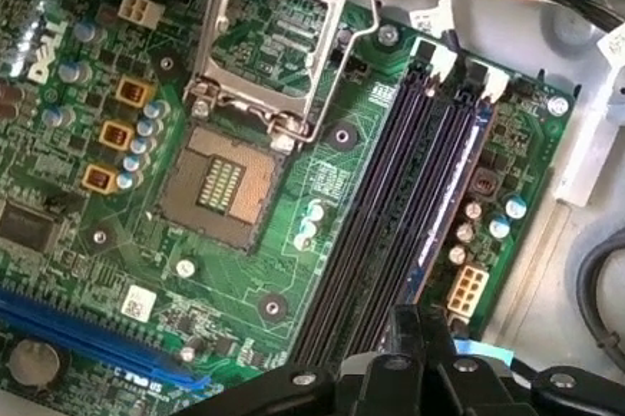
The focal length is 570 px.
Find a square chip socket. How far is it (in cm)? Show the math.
Pixel: (221, 185)
Opposite edges: (174, 169), (268, 205)
Apparent size = sqrt((268 - 174)^2 + (205 - 169)^2) = 101 px
Actual size ≈ 4.0 cm
Depth = focal length * actual size / apparent size = 570 * 4.0 / 101 = 22.6 cm
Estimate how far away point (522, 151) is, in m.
0.224
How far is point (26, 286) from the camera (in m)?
0.227
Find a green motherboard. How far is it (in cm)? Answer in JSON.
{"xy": [73, 200], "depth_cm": 22.5}
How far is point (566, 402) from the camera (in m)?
0.102
